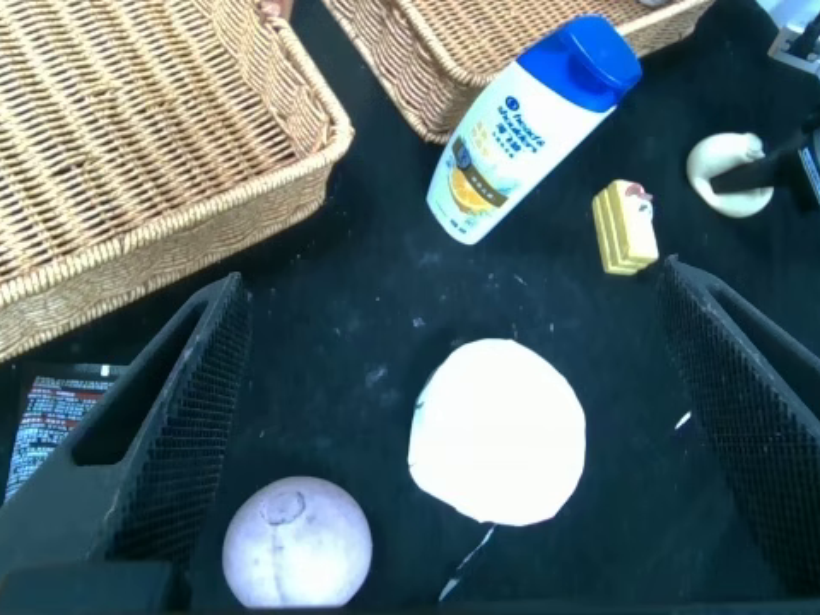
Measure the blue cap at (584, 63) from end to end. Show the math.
Physical span ≈ 4.5 cm
Edge pixels: (554, 33), (619, 98)
Span in pixels = √((619 − 554)² + (98 − 33)²) = 92 px
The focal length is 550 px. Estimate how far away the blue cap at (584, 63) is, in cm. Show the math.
Distance = focal length × physical span / span in pixels = 550 × 4.5 / 92 = 26.9 cm
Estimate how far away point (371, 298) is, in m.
0.351
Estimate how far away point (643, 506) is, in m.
0.366
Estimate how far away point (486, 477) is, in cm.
29.8
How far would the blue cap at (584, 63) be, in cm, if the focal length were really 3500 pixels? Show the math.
Distance = focal length × physical span / span in pixels = 3500 × 4.5 / 92 = 171.2 cm
